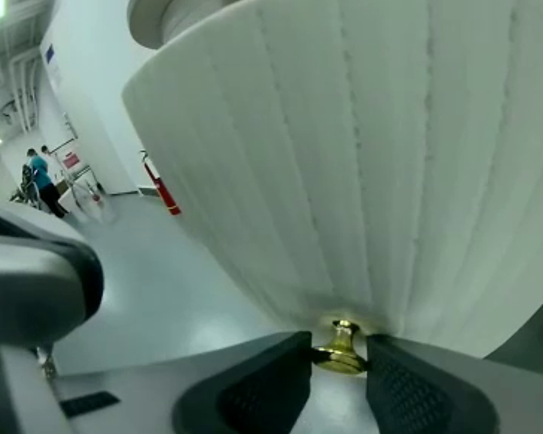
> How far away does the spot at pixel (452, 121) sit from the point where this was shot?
43 millimetres
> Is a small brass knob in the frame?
Yes
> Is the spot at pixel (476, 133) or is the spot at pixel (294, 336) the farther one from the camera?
The spot at pixel (294, 336)
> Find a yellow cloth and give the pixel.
Yellow cloth not visible
